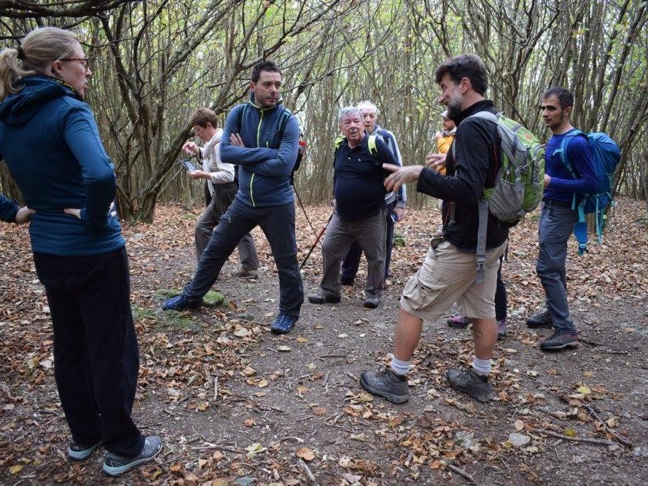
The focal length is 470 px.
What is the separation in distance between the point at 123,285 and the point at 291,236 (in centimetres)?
184

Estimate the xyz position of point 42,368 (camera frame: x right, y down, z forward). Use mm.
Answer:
(-2001, 891, 3343)

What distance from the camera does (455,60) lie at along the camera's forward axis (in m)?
2.70

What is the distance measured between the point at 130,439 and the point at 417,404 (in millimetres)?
1774

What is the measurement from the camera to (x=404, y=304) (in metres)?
3.00

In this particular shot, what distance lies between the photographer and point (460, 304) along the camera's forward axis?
10.4 ft

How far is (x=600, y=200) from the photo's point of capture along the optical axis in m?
3.81

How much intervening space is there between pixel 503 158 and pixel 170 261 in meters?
4.64

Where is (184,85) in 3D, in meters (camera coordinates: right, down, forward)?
(-3.36, -3.80, 11.33)

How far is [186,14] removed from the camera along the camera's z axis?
298 inches

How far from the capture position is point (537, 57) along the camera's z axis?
1095cm

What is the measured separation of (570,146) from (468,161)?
1750 millimetres

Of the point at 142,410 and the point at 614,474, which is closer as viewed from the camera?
the point at 614,474

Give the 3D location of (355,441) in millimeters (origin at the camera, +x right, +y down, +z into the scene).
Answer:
(184, 1163, 2756)

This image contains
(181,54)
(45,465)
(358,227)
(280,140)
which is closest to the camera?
(45,465)

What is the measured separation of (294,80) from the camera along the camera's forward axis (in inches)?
450

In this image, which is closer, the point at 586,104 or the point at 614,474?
the point at 614,474

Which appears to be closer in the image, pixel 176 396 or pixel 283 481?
pixel 283 481

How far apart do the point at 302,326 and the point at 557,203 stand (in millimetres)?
2445

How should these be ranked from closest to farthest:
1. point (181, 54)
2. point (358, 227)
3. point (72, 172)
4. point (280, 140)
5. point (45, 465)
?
point (72, 172) < point (45, 465) < point (280, 140) < point (358, 227) < point (181, 54)

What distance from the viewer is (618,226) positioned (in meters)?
9.17

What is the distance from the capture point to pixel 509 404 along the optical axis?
125 inches

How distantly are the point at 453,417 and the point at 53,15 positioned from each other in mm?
3493
